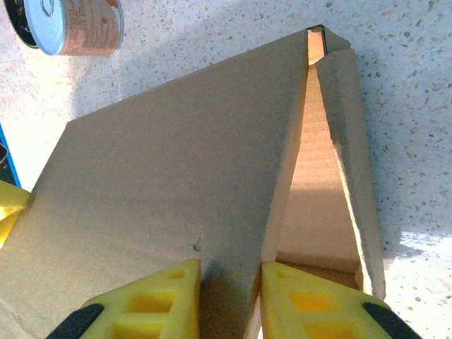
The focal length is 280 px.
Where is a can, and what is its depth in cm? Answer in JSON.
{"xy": [70, 27], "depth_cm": 25.3}
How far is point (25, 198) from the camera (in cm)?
24.0
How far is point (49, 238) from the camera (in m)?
0.192
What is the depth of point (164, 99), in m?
0.169
